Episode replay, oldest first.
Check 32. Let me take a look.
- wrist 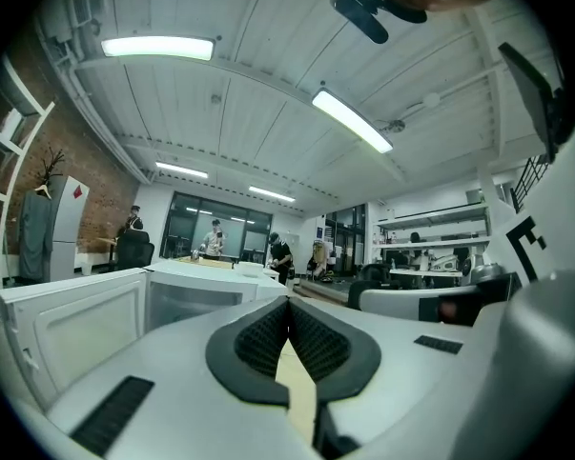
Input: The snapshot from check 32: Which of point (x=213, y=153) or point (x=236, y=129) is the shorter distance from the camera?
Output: point (x=236, y=129)
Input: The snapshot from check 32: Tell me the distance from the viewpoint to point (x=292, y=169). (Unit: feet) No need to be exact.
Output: 10 ft
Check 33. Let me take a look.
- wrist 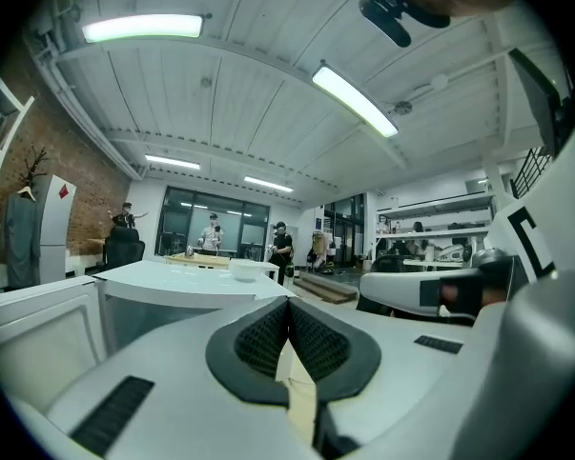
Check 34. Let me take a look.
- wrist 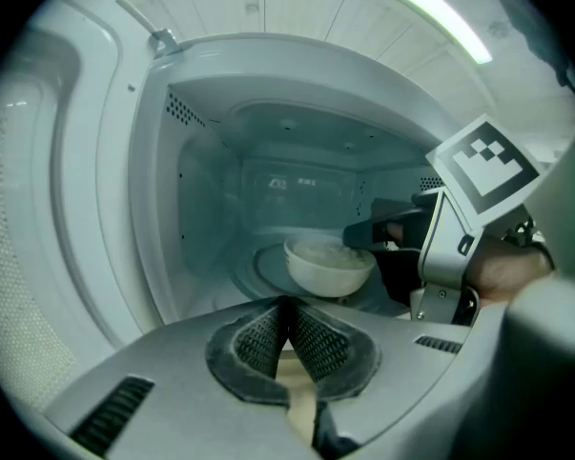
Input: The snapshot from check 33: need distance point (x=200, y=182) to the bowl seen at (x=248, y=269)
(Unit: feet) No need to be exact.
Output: 15 ft
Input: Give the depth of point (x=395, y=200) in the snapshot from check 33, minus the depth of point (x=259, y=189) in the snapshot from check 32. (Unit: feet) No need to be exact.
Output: -4 ft
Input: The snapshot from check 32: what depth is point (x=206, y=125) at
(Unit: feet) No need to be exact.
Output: 6 ft
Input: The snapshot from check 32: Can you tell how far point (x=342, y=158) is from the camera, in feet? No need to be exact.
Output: 8 ft
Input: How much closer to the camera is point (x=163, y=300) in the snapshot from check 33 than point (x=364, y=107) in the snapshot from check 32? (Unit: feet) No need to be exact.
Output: 4 ft
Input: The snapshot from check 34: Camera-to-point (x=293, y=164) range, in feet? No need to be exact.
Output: 1 ft
